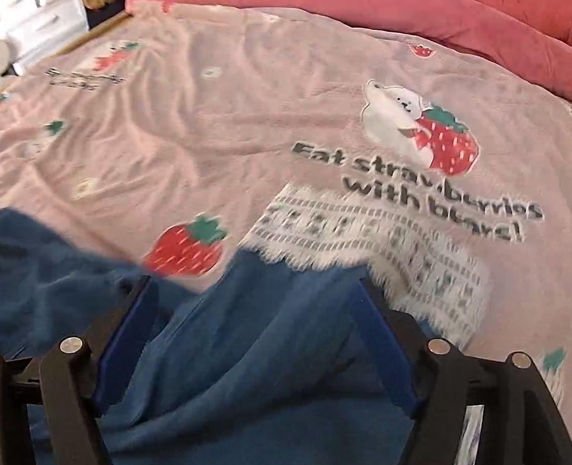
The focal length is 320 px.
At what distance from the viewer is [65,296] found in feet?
0.589

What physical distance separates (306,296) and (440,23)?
1.862 ft

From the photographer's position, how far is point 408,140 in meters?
0.307

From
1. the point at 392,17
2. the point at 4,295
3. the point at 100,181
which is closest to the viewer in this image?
the point at 4,295

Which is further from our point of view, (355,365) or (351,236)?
(351,236)

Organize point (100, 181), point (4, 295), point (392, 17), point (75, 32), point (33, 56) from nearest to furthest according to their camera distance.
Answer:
point (4, 295) < point (100, 181) < point (392, 17) < point (33, 56) < point (75, 32)

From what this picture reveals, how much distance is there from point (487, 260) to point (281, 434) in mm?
202

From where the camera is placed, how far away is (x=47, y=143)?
0.322 meters

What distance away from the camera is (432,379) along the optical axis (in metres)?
0.068

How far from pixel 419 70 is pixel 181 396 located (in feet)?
1.582

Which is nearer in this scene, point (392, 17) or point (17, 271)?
point (17, 271)

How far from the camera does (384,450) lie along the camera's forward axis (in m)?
0.142

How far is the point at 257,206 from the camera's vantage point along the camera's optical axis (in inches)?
10.50

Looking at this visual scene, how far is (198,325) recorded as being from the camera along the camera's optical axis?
0.596 feet

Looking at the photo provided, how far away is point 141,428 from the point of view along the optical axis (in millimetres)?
141

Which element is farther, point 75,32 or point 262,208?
point 75,32

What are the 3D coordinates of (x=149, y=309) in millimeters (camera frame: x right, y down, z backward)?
(-47, 28, -101)

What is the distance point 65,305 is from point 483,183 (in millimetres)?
382

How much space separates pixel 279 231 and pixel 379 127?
0.596 ft

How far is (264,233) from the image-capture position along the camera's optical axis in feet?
0.744

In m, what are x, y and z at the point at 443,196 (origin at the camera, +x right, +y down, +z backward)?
(0.146, -0.029, -0.263)

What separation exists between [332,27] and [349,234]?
0.465m

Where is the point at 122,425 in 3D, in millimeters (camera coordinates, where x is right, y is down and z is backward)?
(-91, 117, -142)
